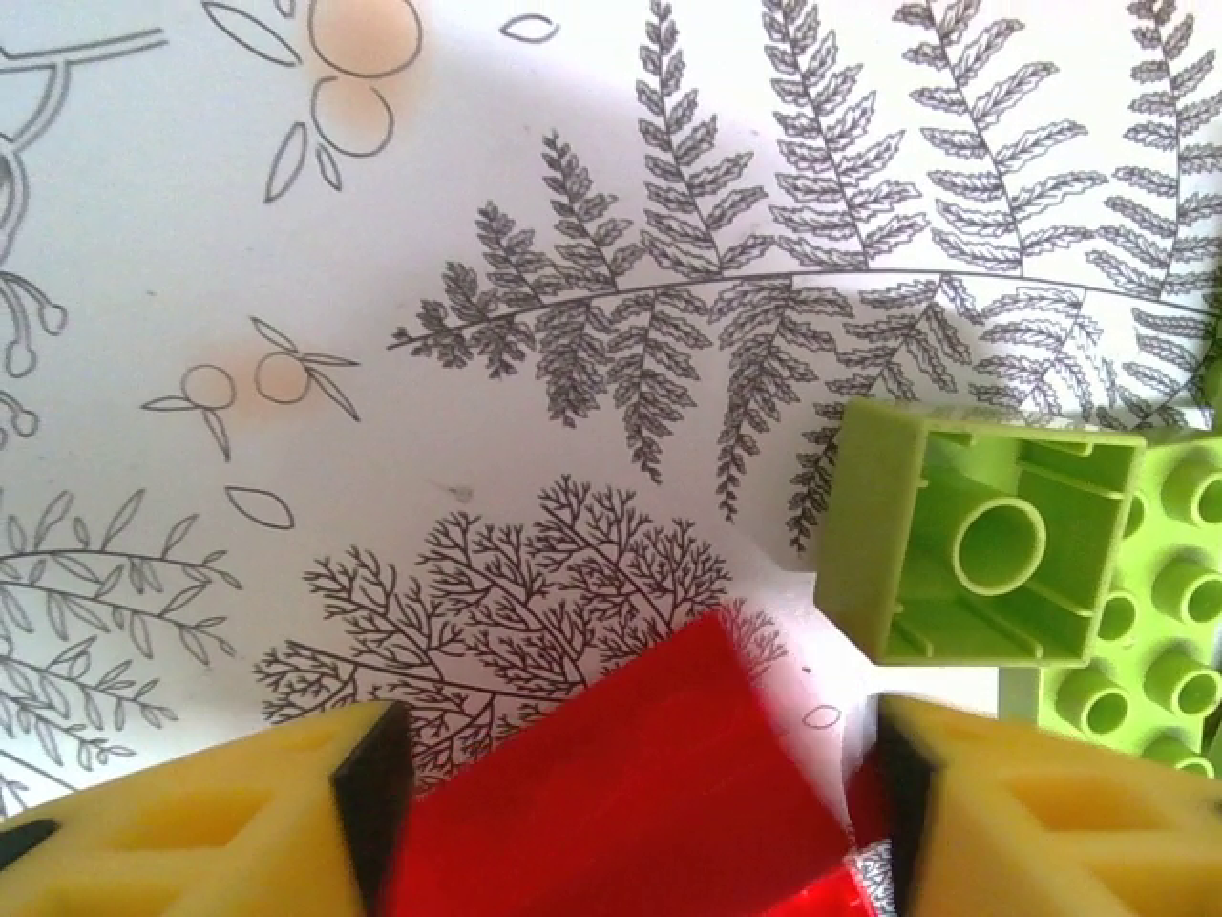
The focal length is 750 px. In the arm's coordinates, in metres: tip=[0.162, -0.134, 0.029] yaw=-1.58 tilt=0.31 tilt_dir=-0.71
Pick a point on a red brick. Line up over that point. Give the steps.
Red brick: at (594, 747)
Where the gripper would land: (605, 661)
Gap right in the image: about -0.002 m
Gap up in the image: about -0.011 m
Image right, in the arm's axes = (cos(yaw), sin(yaw)) = (cos(-1.58), sin(-1.58)) = (-0.009, -1.000)
Image up, in the arm's axes = (-sin(yaw), cos(yaw)) = (1.000, -0.009)
Move = gap right * image right + gap up * image up = -0.002 * (-0.009, -1.000) + (-0.011) * (1.000, -0.009) = (-0.011, 0.002) m
New position = tip + move = (0.162, -0.134) + (-0.011, 0.002) = (0.151, -0.132) m
Length of the move = sqrt((-0.011)^2 + 0.002^2) = 0.011 m
Lined up already (within 0.02 m)? 0.011 < 0.02, so yes
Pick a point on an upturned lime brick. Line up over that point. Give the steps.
Upturned lime brick: at (974, 554)
Where the gripper would land: (605, 661)
Gap right in the image: about 0.049 m
Gap up in the image: about 0.018 m
Image right, in the arm's axes = (cos(yaw), sin(yaw)) = (cos(-1.58), sin(-1.58)) = (-0.009, -1.000)
Image up, in the arm's axes = (-sin(yaw), cos(yaw)) = (1.000, -0.009)
Move = gap right * image right + gap up * image up = 0.049 * (-0.009, -1.000) + 0.018 * (1.000, -0.009) = (0.018, -0.049) m
New position = tip + move = (0.162, -0.134) + (0.018, -0.049) = (0.180, -0.183) m
Length of the move = sqrt(0.018^2 + (-0.049)^2) = 0.052 m
Lined up already (within 0.02 m)? 0.052 >= 0.02, so no
